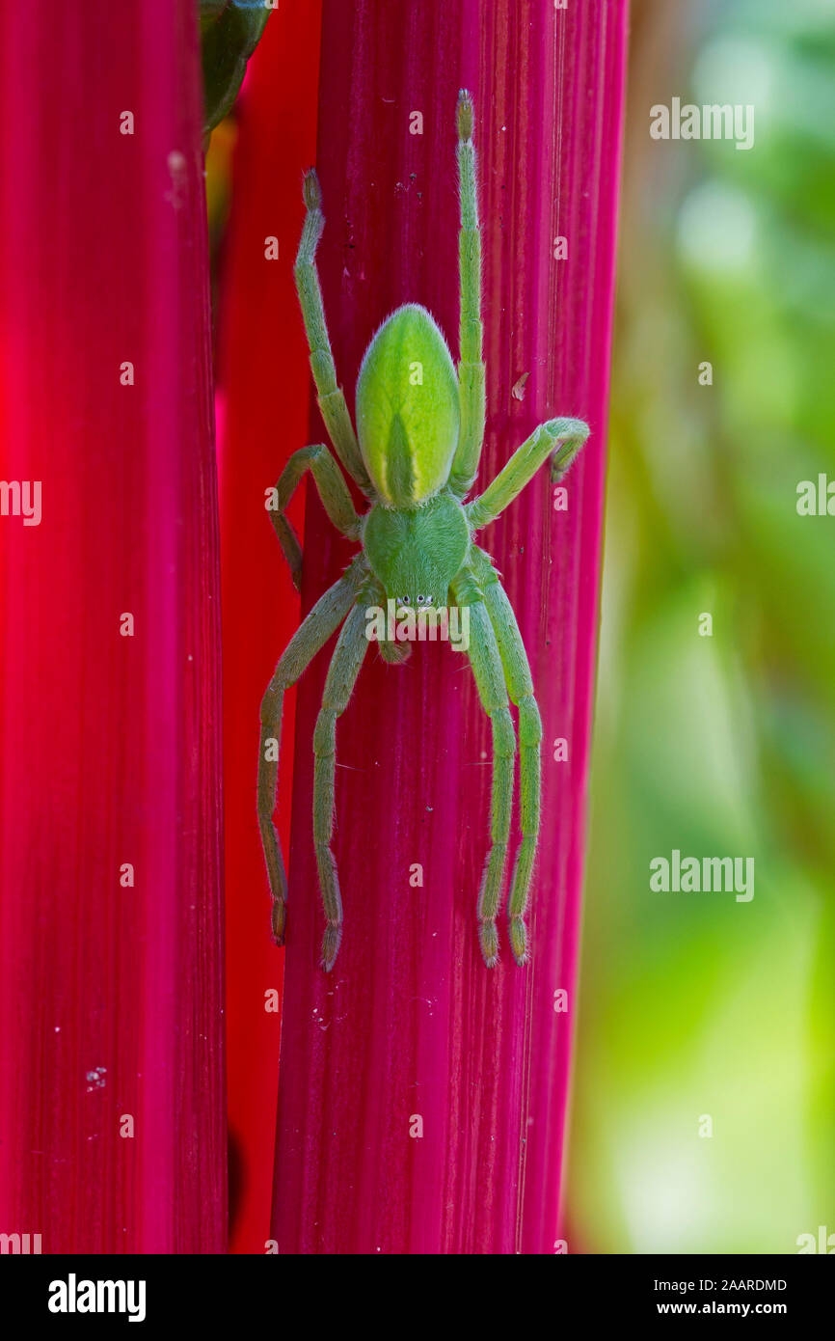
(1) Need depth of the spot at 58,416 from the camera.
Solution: Around 5.5 centimetres
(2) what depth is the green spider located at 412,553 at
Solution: Around 6.7 centimetres
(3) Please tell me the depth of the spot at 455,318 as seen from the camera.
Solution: Around 6.0 centimetres
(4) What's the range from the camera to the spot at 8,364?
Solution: Around 5.4 centimetres
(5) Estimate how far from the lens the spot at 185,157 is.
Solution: Around 5.4 centimetres
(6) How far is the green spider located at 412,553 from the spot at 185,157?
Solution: Around 2.2 centimetres
